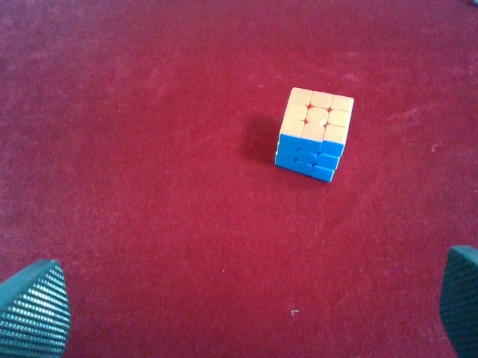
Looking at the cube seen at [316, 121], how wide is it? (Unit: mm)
56 millimetres
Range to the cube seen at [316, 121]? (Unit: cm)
39.8 centimetres
